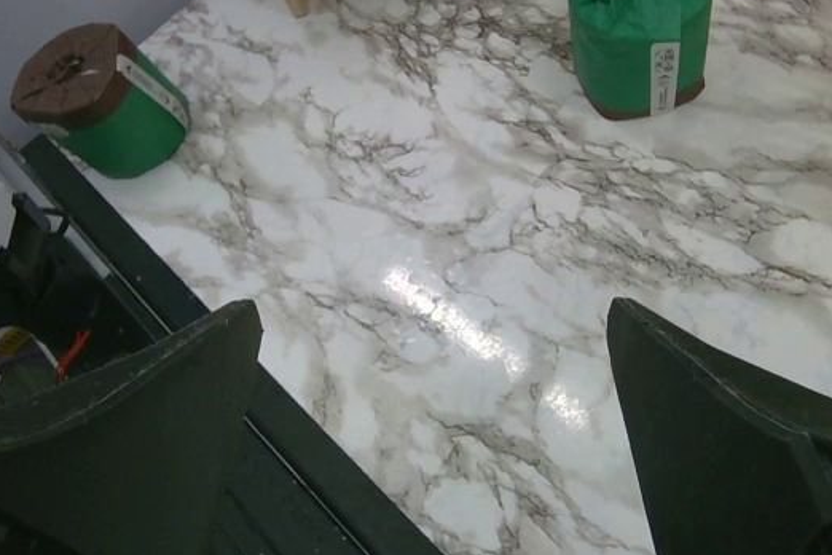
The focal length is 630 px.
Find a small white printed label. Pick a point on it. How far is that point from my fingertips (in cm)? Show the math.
Where the fingertips would meet: at (429, 316), depth ≈ 14.9 cm
Small white printed label: at (137, 77), depth ≈ 57.8 cm
Ahead = object depth − fingertip depth = 57.8 − 14.9 = 42.9 cm
Right of the fingertips ≈ -29.0 cm
Down from the fingertips ≈ -16.5 cm
Total distance = √(ahead² + right² + down²) = √(42.9² + (-29.0)² + (-16.5)²) = 54.3 cm
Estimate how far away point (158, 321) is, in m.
0.554
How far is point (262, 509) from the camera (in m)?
0.453
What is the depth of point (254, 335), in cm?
14.6
